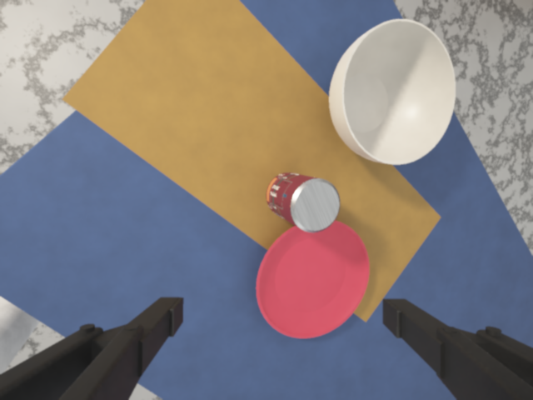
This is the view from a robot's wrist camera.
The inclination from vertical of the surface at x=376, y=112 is 90 degrees.
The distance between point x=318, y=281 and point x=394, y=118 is 12 in.
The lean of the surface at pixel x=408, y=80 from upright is 42 degrees.
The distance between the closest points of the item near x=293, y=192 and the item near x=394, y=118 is 3 in.
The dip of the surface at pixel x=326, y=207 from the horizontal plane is 0 degrees.
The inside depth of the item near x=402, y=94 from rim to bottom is 4 in.
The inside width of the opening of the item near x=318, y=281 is 8 in.
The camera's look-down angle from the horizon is 69 degrees.
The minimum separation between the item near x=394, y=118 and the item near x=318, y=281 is 5 in.
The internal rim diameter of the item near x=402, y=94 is 8 in.
